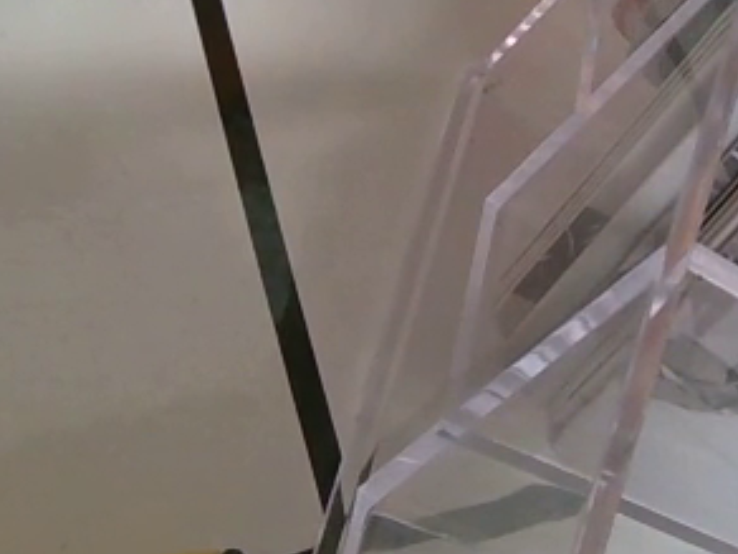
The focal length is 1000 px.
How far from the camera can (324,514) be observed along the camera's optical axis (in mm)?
117

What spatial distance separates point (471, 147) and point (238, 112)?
0.033 meters

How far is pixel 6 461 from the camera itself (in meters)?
0.105

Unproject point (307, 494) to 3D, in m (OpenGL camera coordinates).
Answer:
(-0.007, -0.025, -0.117)

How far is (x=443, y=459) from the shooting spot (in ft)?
0.408

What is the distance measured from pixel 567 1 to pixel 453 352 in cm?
6.3

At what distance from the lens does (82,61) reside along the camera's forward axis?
0.118 m

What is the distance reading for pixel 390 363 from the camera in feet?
0.412

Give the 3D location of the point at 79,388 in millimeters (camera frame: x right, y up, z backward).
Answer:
(-30, -12, -109)

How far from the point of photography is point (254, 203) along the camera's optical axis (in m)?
0.123

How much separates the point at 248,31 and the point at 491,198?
3.9 centimetres

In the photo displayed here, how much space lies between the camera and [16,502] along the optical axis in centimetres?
10.4

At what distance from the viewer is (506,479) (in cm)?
12.7

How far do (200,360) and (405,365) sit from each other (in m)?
0.026

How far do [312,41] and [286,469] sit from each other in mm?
55

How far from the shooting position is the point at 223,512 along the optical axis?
4.42 inches

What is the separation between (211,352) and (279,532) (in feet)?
0.070

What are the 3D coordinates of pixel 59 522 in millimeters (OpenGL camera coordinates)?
(-31, -24, -105)
